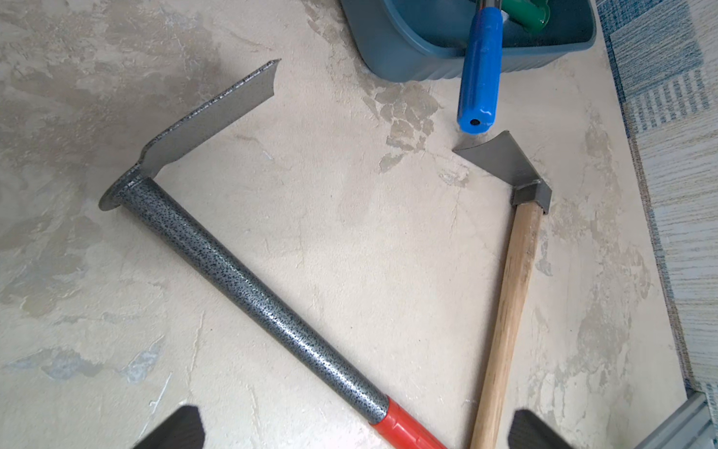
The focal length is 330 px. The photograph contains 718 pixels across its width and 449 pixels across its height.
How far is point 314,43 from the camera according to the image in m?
0.297

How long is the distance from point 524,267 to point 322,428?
0.244 metres

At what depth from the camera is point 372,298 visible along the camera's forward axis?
0.901 ft

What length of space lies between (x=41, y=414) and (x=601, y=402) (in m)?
0.536

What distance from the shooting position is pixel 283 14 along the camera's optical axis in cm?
28.8

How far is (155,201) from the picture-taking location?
0.189m

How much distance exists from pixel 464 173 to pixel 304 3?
21.8 cm

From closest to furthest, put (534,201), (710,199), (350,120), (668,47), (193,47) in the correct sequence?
(193,47) → (350,120) → (534,201) → (710,199) → (668,47)

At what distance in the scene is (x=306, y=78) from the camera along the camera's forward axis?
28.6 cm

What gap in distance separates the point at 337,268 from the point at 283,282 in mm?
45

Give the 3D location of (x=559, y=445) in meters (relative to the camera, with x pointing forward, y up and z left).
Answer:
(0.076, -0.050, -0.049)

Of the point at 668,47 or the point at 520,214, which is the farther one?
the point at 668,47

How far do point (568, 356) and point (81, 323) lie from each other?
466 mm

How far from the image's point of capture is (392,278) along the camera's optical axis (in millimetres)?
287

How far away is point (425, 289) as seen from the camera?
30.2 cm

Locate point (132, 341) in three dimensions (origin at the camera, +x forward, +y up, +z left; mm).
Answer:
(194, -66, 137)

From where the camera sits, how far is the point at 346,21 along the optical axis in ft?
1.047

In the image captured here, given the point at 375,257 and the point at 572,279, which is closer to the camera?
the point at 375,257

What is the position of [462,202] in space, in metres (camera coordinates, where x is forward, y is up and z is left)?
(0.347, 0.021, -0.110)

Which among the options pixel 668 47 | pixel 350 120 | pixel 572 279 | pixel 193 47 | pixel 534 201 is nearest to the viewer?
pixel 193 47

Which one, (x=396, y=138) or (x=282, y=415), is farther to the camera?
(x=396, y=138)

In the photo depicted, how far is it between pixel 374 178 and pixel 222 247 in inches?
5.74

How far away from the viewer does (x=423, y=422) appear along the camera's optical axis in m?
0.276
